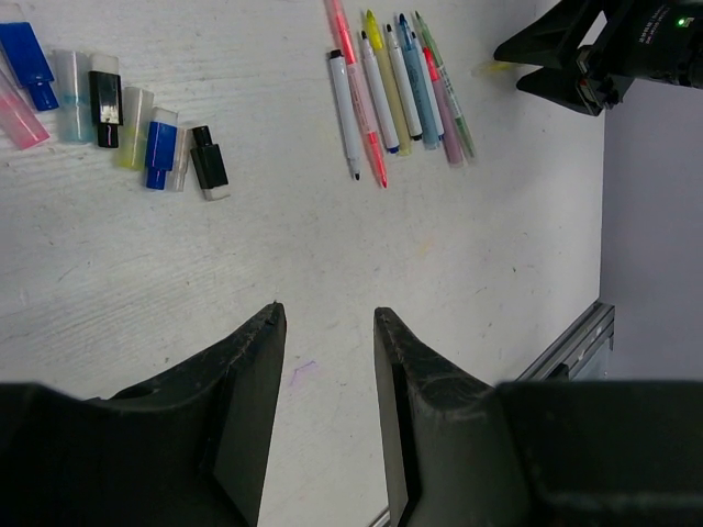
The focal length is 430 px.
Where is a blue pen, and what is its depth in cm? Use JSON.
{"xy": [431, 137], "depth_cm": 36.1}
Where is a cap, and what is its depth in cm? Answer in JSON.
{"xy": [25, 131], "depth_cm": 18.2}
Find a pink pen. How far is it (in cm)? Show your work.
Location: (453, 145)
Edges: (433, 59), (457, 167)
Apparent span = sqrt((457 - 433)**2 + (167 - 59)**2) = 111 px
Actual span ~ 9.4 cm
Distance from the camera = focal length * actual span / apparent span = 430 * 9.4 / 111 = 36.4 cm
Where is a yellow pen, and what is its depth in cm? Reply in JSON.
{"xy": [371, 27], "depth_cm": 30.1}
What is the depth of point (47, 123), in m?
0.194
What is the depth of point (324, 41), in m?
0.285
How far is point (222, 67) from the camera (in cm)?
24.3
